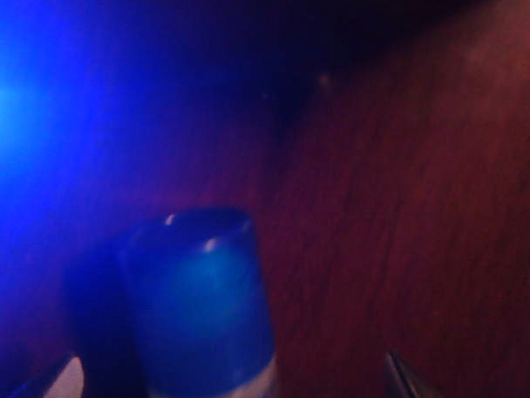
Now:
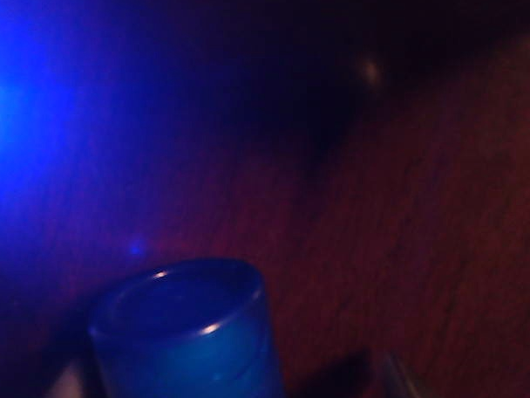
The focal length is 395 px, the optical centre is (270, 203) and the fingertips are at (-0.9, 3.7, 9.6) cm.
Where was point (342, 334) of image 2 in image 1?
[307, 270]
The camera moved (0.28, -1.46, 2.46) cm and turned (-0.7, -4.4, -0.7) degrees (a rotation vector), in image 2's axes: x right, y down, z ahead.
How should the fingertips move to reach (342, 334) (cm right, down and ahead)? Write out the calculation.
Same point in image 1: (307, 270)
Lens distortion: small
Without the rotation = (307, 270) rotated by (0.7, 4.4, 0.7) degrees = (337, 266)
Shift in y = 266 - 334 = -68 px
Pixels from centre = 266 - 203 = 63 px
Depth = (focal length * move down - pixels from centre * move ahead) / shift = (395 * (-1.46) - 63 * 2.46) / (-68) = (-576.7 - 154.98) / (-68) = -731.68 / (-68) = 10.8 cm
Right of the camera = (x - centre x) * depth / focal length = (342 - 270) * 10.8 / 395 = 2.0 cm
Down from the camera = (y - centre y) * depth / focal length = (334 - 203) * 10.8 / 395 = 3.6 cm
From the fingertips = (right, down, depth) - fingertips = (2.0, 3.6, 10.8) - (-0.9, 3.7, 9.6) = (2.9, -0.1, 1.2) cm
Between the fingers? maybe
